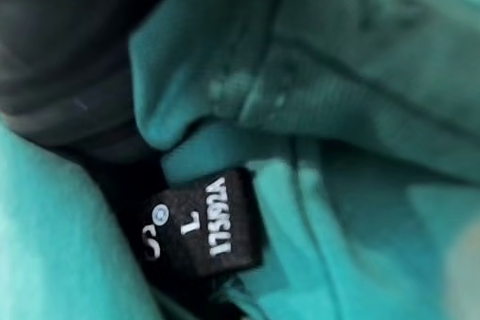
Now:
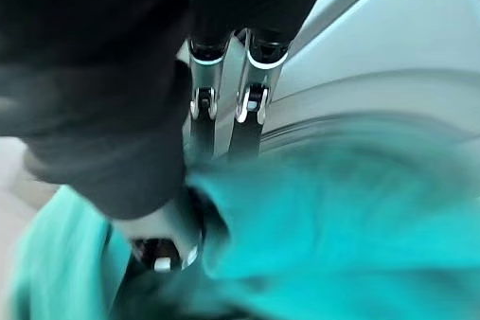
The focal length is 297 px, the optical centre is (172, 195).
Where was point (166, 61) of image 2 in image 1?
on the gripper
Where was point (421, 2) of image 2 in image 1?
out of view
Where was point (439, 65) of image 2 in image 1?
out of view
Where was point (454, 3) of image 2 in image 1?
out of view
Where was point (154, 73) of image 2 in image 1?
on the gripper
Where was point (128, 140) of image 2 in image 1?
on the gripper
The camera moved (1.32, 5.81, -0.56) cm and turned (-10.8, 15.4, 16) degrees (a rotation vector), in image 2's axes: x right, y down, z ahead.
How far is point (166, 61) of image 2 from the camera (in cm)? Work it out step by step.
In image 1: it moves with the camera, so can't triangulate
Depth: about 7.1 cm
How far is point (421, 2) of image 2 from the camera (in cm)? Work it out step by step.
In image 1: out of view, so can't triangulate
Depth: about 21.8 cm
